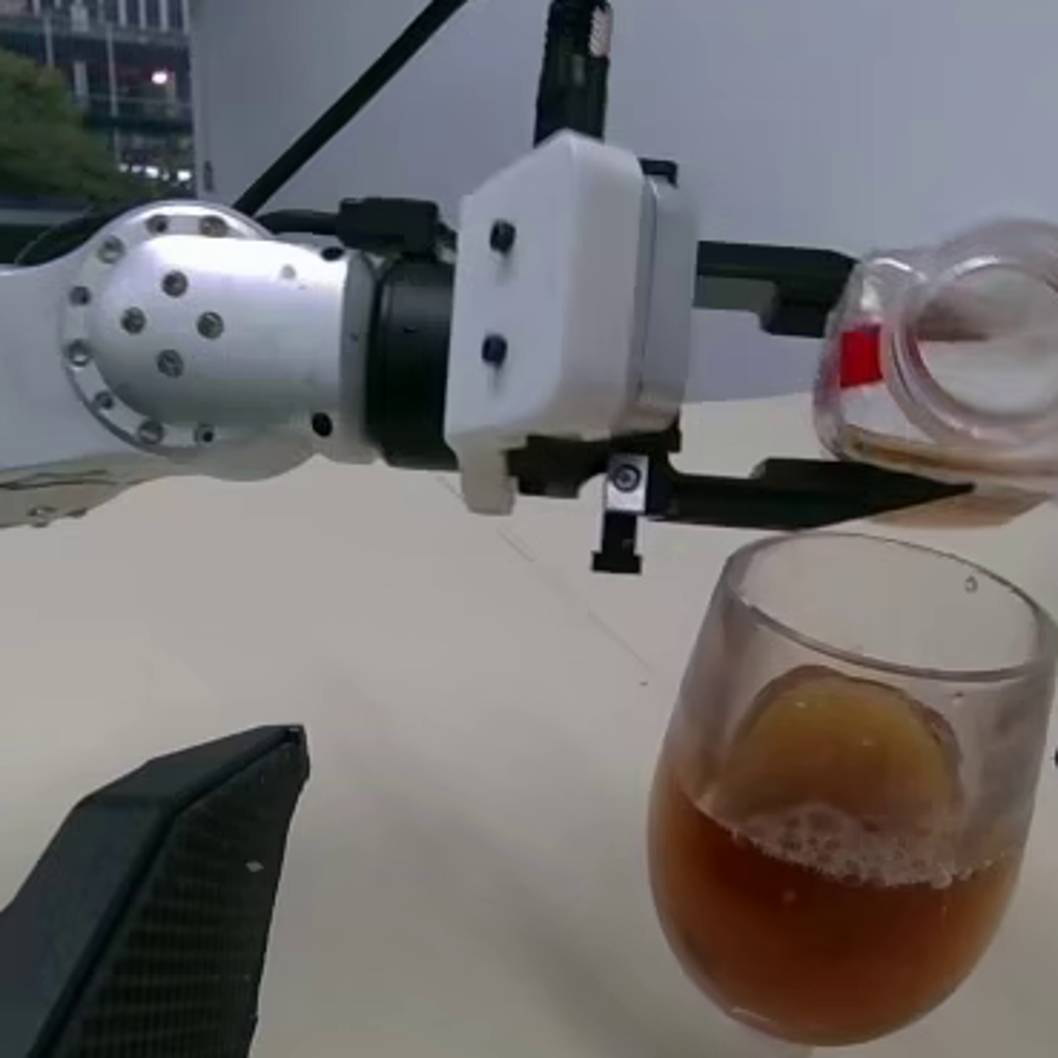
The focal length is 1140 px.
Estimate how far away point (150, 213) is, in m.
0.246
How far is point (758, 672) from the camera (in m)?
0.204
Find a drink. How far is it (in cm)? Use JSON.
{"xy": [827, 898], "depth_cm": 20.8}
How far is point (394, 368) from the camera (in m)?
0.249
